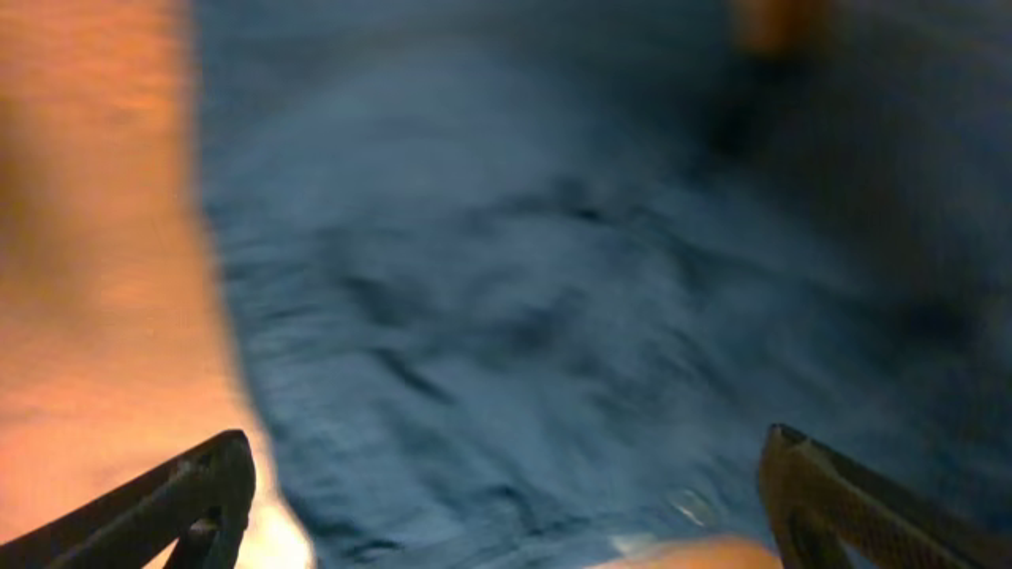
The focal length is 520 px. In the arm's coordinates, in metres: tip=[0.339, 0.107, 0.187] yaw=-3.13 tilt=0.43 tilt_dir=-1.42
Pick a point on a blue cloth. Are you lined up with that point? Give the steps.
Blue cloth: pixel (539, 316)
Going straight down, the gripper lands at: (524, 345)
Offset right in the image ≈ 0.008 m
Offset up in the image ≈ 0.017 m
Image right, in the arm's axes = (cos(yaw), sin(yaw)) = (cos(-3.13), sin(-3.13)) = (-1.000, -0.012)
Image up, in the arm's axes = (-sin(yaw), cos(yaw)) = (0.012, -1.000)
Move = offset right · image right + offset up · image up = 0.008 · (-1.000, -0.012) + 0.017 · (0.012, -1.000) = (-0.008, -0.017) m
New position = tip + move = (0.339, 0.107) + (-0.008, -0.017) = (0.331, 0.090) m
Distance to move = √((-0.008)² + (-0.017)²) = 0.019 m
Lined up (within 0.02 m)? 0.019 < 0.02, so yes
